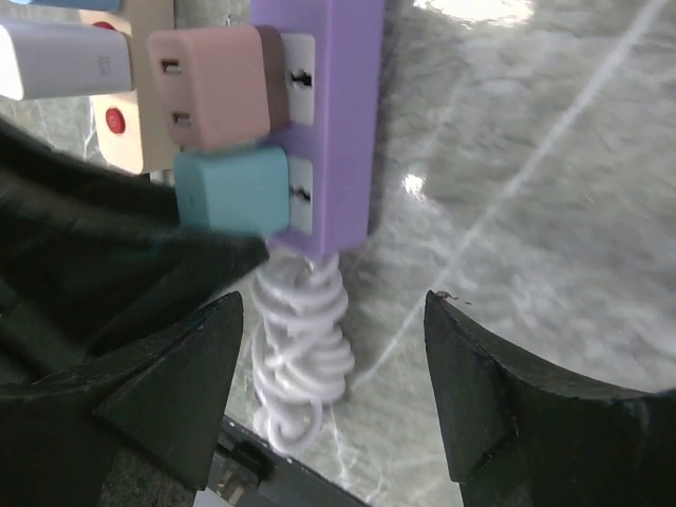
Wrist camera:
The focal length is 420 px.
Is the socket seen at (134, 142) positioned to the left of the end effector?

Yes

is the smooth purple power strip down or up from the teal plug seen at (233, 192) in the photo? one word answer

Up

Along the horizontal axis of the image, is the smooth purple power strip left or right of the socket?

Right

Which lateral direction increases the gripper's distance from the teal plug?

Right

